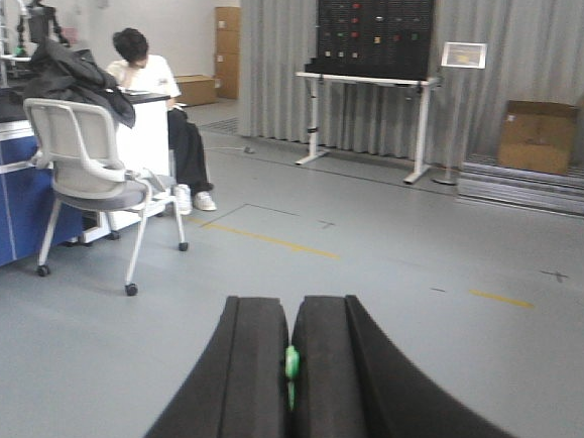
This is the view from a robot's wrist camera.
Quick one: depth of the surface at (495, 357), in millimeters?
Approx. 1930 mm
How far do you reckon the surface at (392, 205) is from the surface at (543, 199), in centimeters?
Approx. 108.0 cm
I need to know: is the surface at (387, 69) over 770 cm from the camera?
Nope
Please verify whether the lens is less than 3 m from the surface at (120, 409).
Yep
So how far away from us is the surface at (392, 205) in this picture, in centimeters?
Approx. 358.4 cm
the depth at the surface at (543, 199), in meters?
Approx. 3.612 m
